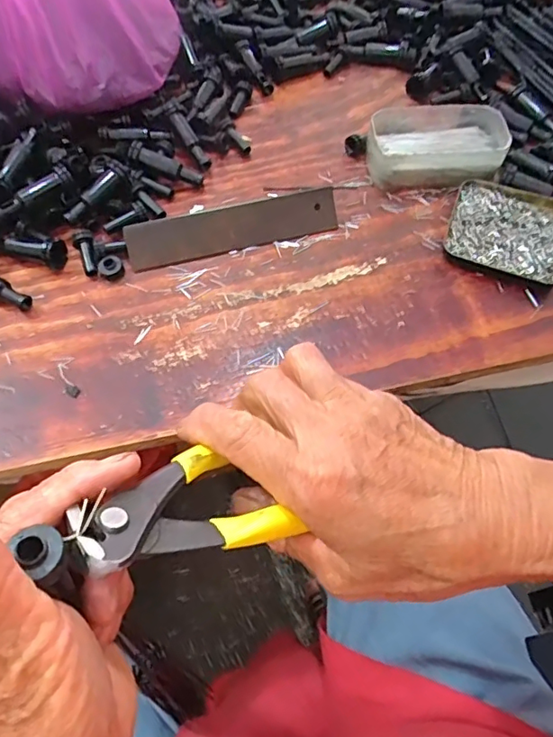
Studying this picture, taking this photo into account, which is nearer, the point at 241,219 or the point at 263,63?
the point at 241,219

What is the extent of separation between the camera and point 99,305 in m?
0.425

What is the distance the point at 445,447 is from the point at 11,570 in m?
0.172

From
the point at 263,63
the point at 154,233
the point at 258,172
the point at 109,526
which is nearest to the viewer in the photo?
the point at 109,526

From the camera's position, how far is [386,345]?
41.5cm

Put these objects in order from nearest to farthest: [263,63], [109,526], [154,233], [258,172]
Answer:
[109,526] < [154,233] < [258,172] < [263,63]

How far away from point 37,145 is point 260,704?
544mm

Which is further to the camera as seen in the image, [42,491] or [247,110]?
[247,110]

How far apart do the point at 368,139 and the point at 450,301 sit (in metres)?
0.172

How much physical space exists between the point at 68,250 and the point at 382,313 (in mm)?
259

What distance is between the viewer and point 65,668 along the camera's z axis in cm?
17.2

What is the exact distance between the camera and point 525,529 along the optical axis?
8.41 inches

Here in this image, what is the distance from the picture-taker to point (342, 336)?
416 mm

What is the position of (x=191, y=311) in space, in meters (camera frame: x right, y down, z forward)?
(-0.066, -0.045, 0.425)

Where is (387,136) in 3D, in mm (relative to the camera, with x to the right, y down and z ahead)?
(102, -213, 501)

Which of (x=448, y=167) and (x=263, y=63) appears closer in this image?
(x=448, y=167)

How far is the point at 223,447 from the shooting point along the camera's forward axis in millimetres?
228

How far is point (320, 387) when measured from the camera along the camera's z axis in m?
0.247

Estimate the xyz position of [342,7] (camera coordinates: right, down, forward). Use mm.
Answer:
(73, -397, 602)

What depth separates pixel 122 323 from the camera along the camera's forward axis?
1.370 ft

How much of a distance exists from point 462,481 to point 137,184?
38.0cm

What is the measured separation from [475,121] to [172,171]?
0.917ft

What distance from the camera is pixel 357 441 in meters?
0.220
